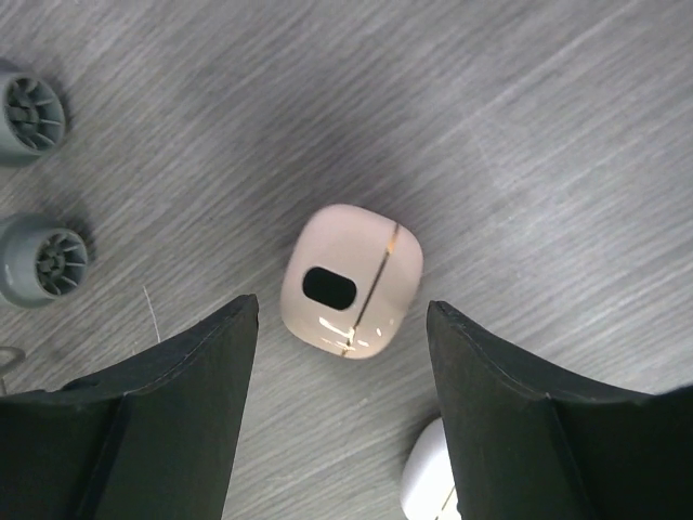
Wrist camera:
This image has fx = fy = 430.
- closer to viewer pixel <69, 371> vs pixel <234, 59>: pixel <234, 59>
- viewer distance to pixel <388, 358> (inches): 6.8
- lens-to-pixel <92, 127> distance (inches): 6.2
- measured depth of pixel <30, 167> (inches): 6.5
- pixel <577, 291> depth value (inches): 6.2
